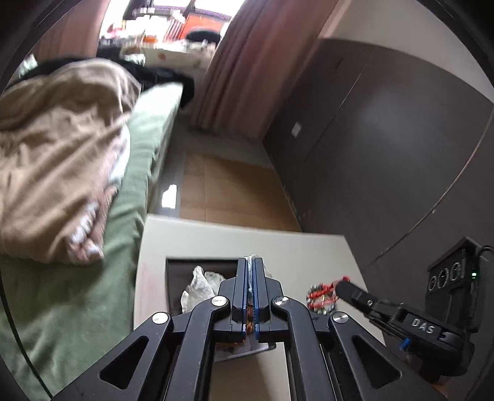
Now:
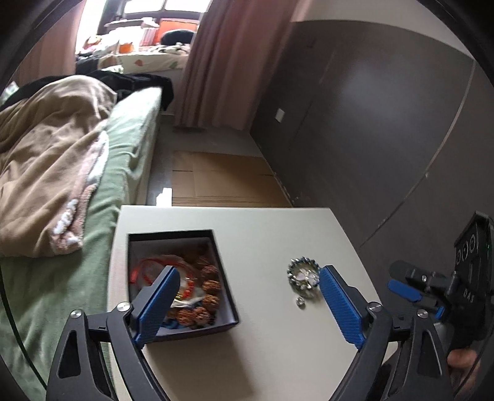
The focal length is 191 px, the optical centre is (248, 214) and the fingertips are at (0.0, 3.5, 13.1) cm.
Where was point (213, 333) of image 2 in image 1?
[242, 359]
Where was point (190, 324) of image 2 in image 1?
[227, 351]
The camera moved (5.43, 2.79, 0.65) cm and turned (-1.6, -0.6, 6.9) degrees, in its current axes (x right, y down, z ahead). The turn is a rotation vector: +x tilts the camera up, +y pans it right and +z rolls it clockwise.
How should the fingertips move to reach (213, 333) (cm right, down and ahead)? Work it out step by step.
In image 1: (242, 359)
Lens distortion: too large to triangulate
Depth by eye ~ 18.4 cm
Right of the camera ~ -4.0 cm
Down from the camera ~ 13.6 cm
From the fingertips = (right, down, depth) - fingertips = (-4.0, 13.6, 18.4) - (0.0, 3.5, 13.1) = (-4.0, 10.1, 5.3) cm
Would the fingertips close on that exact spot? no
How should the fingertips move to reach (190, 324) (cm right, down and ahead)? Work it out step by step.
In image 1: (227, 351)
Lens distortion: too large to triangulate
Depth by eye ~ 16.9 cm
Right of the camera ~ -6.0 cm
Down from the camera ~ 11.5 cm
From the fingertips = (right, down, depth) - fingertips = (-6.0, 11.5, 16.9) - (0.0, 3.5, 13.1) = (-6.0, 8.0, 3.8) cm
Would the fingertips close on that exact spot? no
